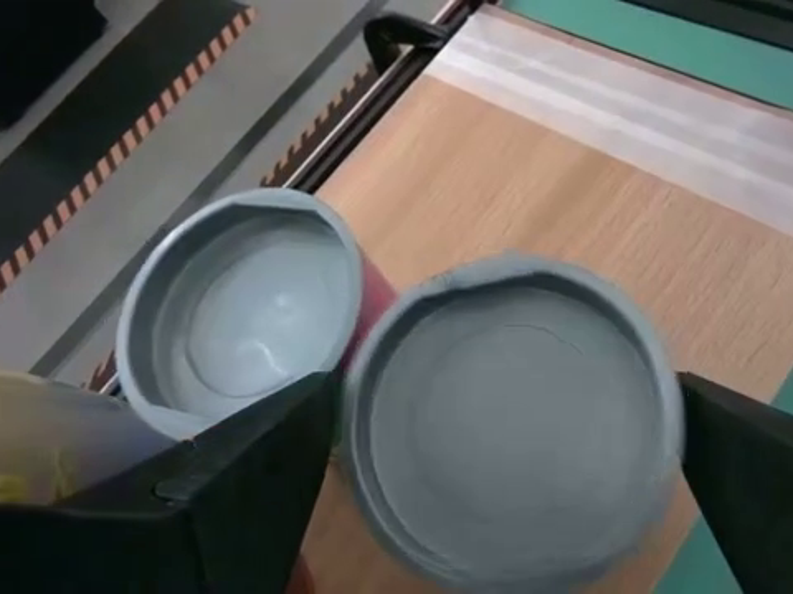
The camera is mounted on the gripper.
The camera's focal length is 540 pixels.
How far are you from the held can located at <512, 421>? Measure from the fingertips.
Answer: The held can located at <512, 421> is located 0.7 centimetres from the end effector's fingertips.
